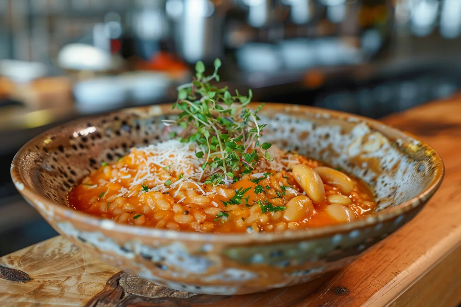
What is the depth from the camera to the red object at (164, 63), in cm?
113.3
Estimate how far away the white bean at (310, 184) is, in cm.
39.1
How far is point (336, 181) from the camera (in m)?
0.41
